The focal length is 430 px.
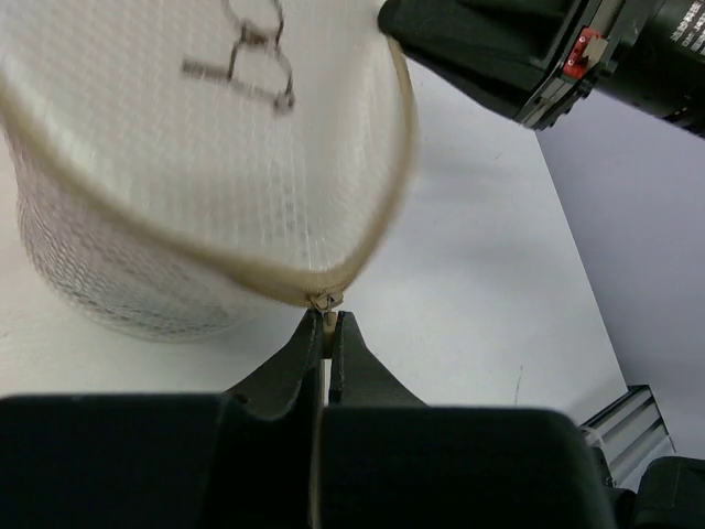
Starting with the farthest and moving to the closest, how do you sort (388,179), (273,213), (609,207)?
(609,207)
(388,179)
(273,213)

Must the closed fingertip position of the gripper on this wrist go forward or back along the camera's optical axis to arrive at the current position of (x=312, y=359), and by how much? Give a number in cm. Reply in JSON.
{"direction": "back", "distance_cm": 5.1}

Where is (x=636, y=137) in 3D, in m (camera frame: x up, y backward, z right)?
(0.175, -0.575, 0.384)

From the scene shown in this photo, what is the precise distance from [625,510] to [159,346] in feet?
1.248

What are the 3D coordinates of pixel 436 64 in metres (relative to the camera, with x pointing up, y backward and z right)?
(0.099, -0.209, 0.042)

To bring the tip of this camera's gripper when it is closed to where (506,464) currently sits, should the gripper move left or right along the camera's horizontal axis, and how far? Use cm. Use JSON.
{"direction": "right", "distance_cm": 1.7}

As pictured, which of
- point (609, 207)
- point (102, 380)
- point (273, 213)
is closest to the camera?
point (273, 213)

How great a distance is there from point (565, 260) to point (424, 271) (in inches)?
10.89

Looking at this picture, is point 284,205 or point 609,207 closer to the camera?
point 284,205

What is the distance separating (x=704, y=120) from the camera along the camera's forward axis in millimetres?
191

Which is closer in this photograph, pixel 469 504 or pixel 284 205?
pixel 469 504

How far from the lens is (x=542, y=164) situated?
0.619 meters

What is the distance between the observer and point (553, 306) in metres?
0.522

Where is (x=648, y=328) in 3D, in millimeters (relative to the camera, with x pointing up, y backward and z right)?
(-85, -587, 410)

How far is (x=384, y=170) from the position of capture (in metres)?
0.169

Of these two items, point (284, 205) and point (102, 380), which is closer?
point (284, 205)

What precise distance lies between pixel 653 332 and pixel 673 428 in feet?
0.437

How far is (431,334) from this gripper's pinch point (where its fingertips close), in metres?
0.254

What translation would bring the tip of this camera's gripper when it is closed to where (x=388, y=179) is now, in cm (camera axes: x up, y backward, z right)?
(5.2, -2.0, 2.1)

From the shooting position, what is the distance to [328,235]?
146 millimetres

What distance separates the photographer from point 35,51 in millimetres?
110

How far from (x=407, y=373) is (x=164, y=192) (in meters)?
0.278

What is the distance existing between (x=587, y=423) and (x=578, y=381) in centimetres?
4.7

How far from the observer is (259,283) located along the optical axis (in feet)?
0.434

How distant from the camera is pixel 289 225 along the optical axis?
0.462 feet

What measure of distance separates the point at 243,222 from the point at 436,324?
0.293 m

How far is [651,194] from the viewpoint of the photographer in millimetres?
568
